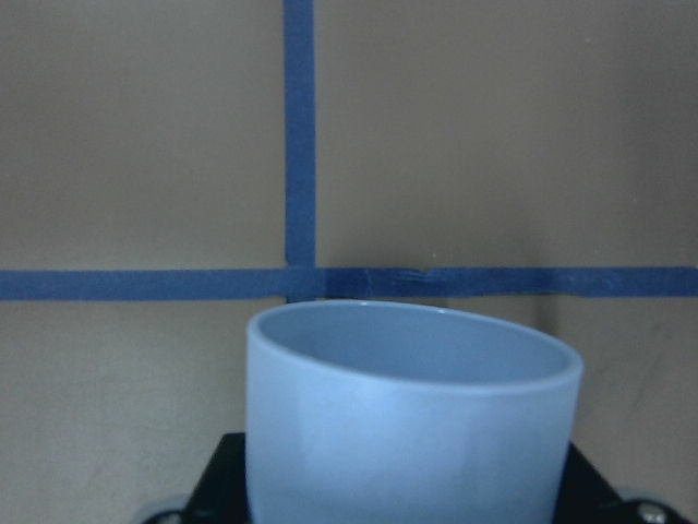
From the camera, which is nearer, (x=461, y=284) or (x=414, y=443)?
(x=414, y=443)

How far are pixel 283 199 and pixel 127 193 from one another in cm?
5.3

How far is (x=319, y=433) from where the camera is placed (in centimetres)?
10.0

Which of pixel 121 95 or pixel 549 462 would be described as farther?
pixel 121 95

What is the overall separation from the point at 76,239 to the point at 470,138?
5.40 inches

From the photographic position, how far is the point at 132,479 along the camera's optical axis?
0.169 m

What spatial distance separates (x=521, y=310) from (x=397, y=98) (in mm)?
82

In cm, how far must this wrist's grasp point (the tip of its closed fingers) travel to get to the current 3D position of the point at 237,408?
5.2

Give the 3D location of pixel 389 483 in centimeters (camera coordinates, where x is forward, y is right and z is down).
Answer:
(9.6, 0.7, 4.2)

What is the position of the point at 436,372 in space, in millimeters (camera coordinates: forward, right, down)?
(151, 26, 32)

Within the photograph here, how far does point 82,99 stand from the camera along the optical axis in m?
0.172

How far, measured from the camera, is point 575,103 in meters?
0.170

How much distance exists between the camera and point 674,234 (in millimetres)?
169

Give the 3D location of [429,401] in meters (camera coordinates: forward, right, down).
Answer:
(0.095, 0.015, 0.026)

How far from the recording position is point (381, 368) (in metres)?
0.151

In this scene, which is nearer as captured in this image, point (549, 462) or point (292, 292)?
point (549, 462)

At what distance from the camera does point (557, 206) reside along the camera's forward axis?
169 millimetres

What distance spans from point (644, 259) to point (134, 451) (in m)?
0.182

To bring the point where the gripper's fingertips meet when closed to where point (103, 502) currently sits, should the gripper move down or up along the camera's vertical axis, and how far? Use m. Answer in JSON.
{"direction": "down", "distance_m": 0.022}

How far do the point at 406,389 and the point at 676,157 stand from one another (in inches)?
5.41

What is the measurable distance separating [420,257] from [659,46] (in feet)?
0.353

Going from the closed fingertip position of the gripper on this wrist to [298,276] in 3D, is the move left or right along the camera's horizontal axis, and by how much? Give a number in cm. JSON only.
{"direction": "left", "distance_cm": 3.0}

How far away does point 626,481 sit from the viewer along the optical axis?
0.549ft

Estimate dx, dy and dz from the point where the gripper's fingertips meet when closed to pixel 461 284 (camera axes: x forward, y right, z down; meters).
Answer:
(0.008, 0.025, -0.051)

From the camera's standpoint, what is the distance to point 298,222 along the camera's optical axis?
17.0cm
